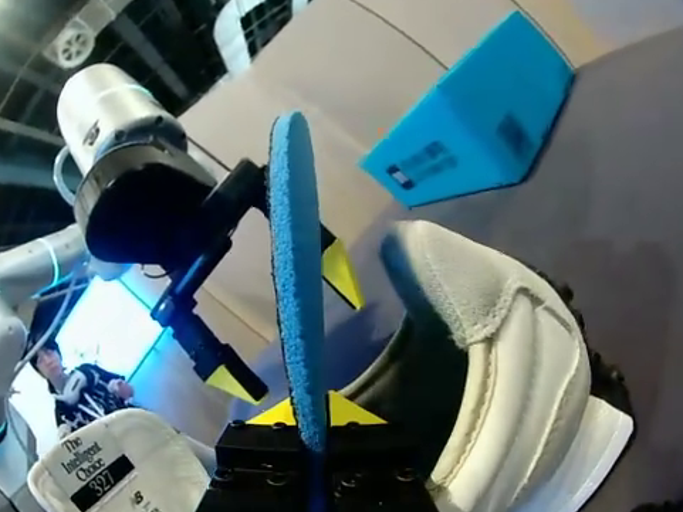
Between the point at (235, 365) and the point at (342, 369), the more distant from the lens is the point at (342, 369).
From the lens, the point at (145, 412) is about 9.7 cm away.
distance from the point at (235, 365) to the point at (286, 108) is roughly 177.3 cm
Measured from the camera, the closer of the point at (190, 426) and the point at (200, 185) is the point at (200, 185).
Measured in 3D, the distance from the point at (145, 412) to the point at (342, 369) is 27.6 cm.
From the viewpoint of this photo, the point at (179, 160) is 15.7 cm away.
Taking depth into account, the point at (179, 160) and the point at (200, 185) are 2.2 cm apart.
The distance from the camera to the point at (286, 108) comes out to 163.5 cm.
